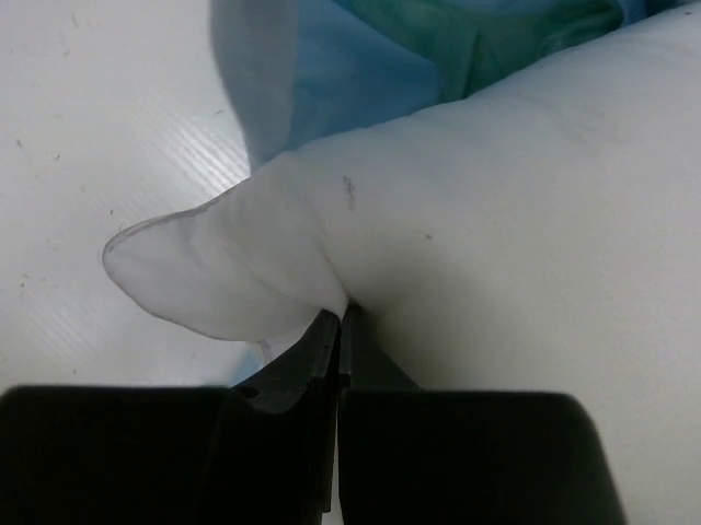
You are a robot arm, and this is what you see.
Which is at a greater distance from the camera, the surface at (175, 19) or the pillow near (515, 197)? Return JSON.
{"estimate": "surface at (175, 19)"}
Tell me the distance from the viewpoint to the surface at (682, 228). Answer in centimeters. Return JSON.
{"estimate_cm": 12.4}
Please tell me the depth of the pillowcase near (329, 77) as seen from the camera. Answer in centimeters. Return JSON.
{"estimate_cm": 28.4}
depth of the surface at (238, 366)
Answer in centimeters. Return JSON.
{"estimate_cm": 28.0}
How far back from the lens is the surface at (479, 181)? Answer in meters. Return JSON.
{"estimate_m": 0.130}
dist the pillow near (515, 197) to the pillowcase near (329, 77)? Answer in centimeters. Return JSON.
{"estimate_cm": 19.8}
